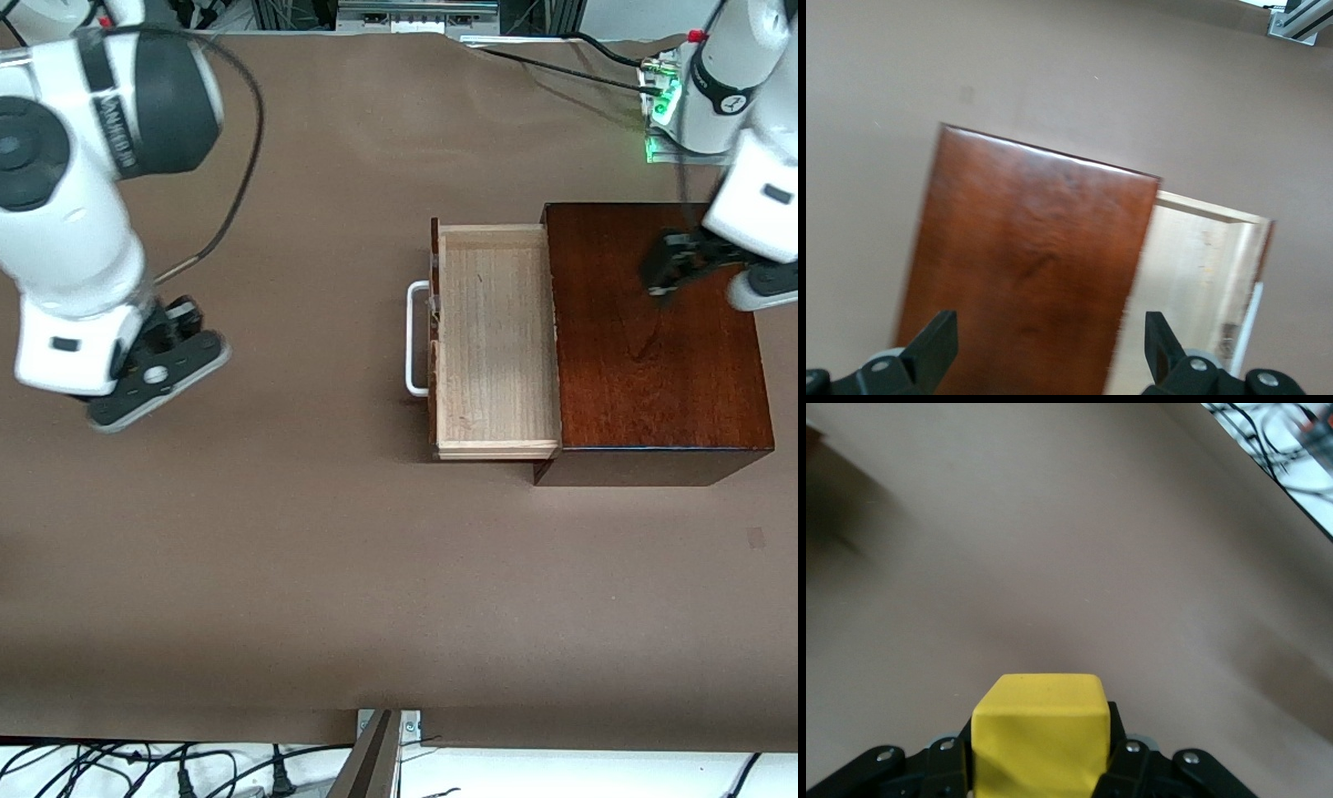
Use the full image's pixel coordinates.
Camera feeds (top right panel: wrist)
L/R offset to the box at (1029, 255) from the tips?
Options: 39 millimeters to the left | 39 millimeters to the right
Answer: 39 millimeters to the left
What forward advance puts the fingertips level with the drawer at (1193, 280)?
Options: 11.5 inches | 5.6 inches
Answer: 11.5 inches
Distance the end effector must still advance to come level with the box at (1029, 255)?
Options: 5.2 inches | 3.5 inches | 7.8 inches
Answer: 7.8 inches
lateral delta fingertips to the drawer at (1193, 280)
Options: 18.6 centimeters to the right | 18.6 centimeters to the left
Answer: 18.6 centimeters to the right
